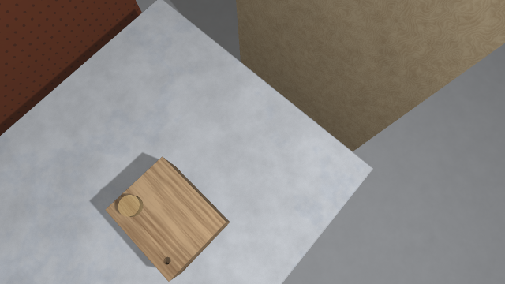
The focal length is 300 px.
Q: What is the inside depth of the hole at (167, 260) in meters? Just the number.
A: 0.013
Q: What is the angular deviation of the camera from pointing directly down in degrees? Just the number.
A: 15
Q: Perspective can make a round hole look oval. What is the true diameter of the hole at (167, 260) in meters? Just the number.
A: 0.010
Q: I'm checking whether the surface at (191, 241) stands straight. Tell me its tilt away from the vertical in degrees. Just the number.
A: 90
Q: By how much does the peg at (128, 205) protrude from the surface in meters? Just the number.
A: 0.014
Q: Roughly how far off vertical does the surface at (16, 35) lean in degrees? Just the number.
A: 0
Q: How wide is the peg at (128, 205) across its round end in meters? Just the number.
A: 0.030
